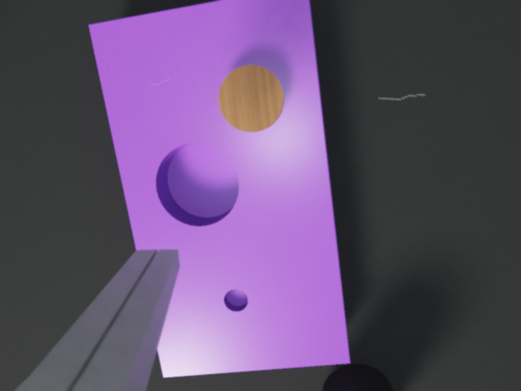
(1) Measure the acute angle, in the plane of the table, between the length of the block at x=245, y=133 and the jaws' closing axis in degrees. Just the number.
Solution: 82
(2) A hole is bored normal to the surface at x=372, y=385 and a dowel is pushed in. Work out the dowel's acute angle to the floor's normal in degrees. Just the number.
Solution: 88
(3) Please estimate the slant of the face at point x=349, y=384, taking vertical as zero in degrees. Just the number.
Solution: 2
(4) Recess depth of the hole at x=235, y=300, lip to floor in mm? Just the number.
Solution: 7
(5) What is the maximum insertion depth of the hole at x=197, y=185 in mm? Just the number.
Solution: 19
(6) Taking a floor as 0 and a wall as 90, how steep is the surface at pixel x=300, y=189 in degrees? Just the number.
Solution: 0
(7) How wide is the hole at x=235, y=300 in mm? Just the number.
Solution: 13
